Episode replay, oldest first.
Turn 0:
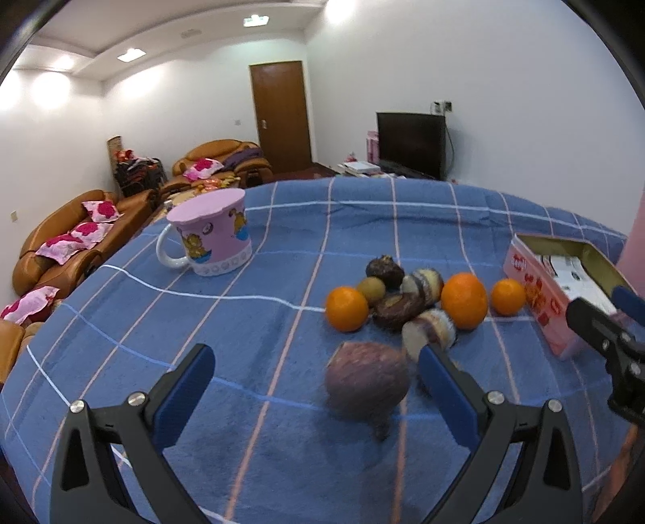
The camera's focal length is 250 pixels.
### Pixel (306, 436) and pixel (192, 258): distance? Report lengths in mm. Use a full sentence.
The distance of pixel (306, 436) from pixel (192, 258) is about 235 mm.

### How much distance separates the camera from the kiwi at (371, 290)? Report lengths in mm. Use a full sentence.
The picture puts the kiwi at (371, 290) at a depth of 209 mm.

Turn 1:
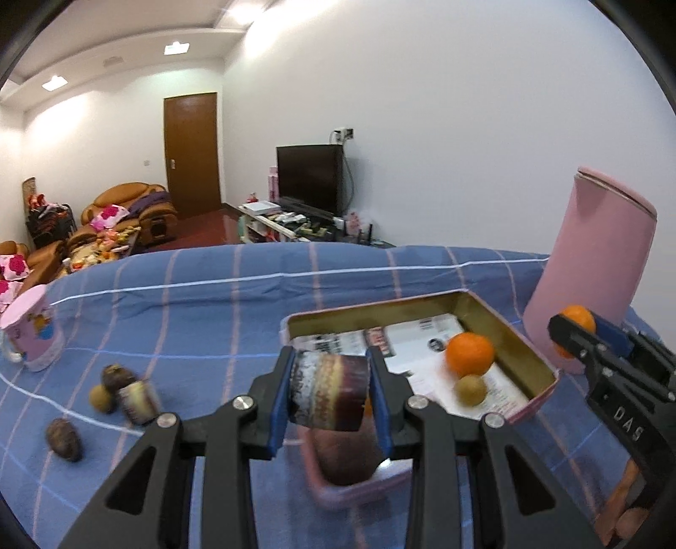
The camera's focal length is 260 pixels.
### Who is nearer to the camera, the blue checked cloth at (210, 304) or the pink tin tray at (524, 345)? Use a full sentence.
Looking at the blue checked cloth at (210, 304) and the pink tin tray at (524, 345), what sits nearer the lens is the pink tin tray.

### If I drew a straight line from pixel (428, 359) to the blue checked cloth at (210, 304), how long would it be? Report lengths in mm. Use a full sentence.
The distance from pixel (428, 359) to the blue checked cloth at (210, 304) is 236 mm.

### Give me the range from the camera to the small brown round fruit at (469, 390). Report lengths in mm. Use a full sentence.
From where the picture was taken, the small brown round fruit at (469, 390) is about 174 mm away.

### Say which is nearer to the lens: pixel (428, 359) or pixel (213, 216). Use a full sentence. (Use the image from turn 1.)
Looking at pixel (428, 359) and pixel (213, 216), the camera sits closer to pixel (428, 359).

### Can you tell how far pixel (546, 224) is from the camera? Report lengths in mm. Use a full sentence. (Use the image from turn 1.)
The depth of pixel (546, 224) is 716 mm.

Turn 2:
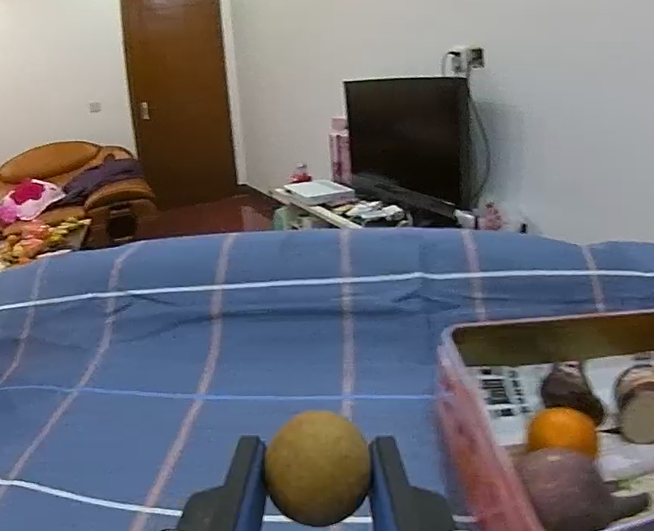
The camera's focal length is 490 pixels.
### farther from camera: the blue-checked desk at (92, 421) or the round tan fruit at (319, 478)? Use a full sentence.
Looking at the blue-checked desk at (92, 421) and the round tan fruit at (319, 478), the one further back is the blue-checked desk.

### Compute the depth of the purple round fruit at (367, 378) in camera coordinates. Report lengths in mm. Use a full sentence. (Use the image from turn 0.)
Along the camera's viewing axis, the purple round fruit at (367, 378) is 117 mm out.

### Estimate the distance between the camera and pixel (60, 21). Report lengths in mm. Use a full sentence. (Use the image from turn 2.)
The distance between the camera and pixel (60, 21) comes out to 3376 mm.

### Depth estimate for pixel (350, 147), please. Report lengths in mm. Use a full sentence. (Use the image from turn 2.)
The depth of pixel (350, 147) is 2167 mm.

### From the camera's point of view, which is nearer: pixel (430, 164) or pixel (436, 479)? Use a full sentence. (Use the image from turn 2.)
Between pixel (430, 164) and pixel (436, 479), the one that comes first in depth is pixel (436, 479).

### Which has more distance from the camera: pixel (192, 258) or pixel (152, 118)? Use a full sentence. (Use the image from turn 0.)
Of pixel (152, 118) and pixel (192, 258), the more distant from the viewpoint is pixel (152, 118).

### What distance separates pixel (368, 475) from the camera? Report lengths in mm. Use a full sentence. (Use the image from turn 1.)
Pixel (368, 475) appears at a camera distance of 110 mm.

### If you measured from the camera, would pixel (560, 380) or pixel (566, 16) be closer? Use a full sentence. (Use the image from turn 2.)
Between pixel (566, 16) and pixel (560, 380), the nearer to the camera turns out to be pixel (560, 380).

